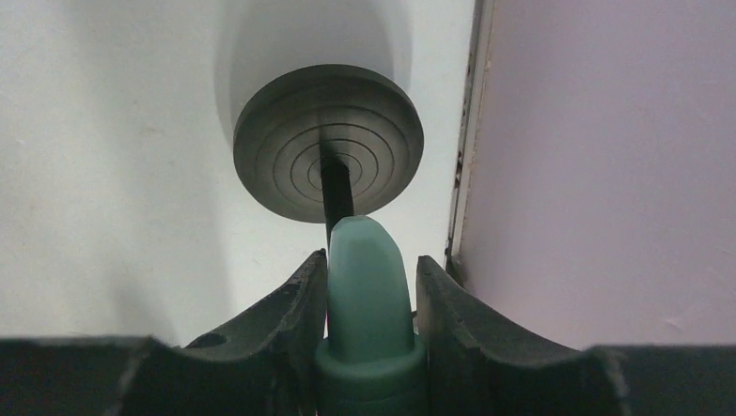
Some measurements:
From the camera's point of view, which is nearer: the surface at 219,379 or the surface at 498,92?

The surface at 219,379.

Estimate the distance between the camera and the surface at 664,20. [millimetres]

204 mm.

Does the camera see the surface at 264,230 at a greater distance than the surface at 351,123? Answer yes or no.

Yes.

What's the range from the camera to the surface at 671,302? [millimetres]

233 mm.

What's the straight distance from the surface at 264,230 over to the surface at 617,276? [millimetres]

241 mm.

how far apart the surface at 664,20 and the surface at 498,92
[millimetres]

126 mm.

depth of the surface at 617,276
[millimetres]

265 mm.

